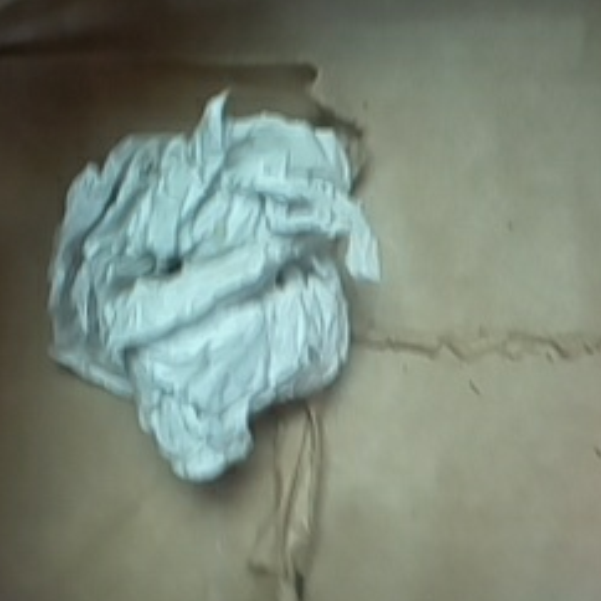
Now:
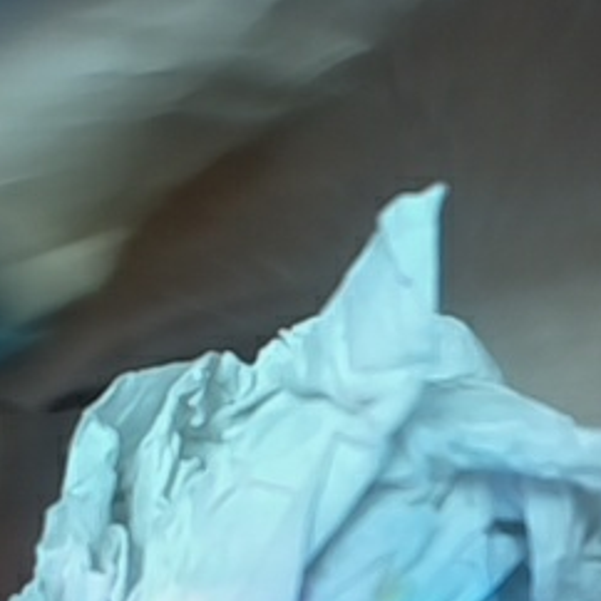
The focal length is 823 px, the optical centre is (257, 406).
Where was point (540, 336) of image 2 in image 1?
[431, 58]
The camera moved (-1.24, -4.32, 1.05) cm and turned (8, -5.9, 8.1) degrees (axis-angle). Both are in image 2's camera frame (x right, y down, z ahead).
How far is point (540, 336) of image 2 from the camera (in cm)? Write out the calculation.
In image 1: (431, 58)
Lens distortion: too large to triangulate
Depth by eye ~ 17.5 cm
